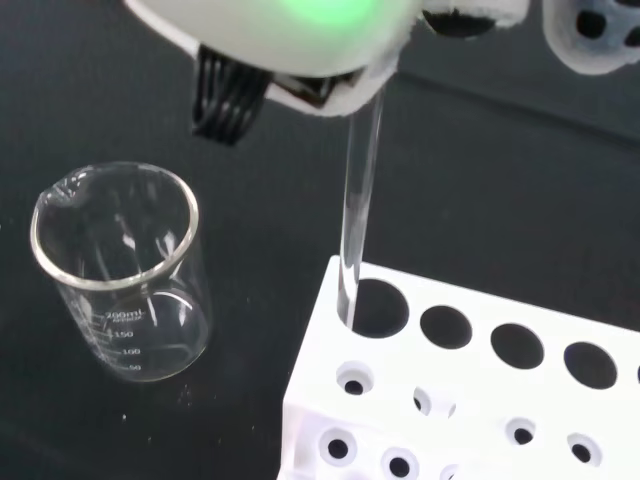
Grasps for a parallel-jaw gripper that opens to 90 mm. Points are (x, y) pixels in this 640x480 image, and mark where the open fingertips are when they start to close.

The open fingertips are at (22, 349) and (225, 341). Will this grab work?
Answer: No

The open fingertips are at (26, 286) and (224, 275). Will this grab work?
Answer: Yes

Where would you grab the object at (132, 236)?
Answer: [[25, 290], [222, 228]]

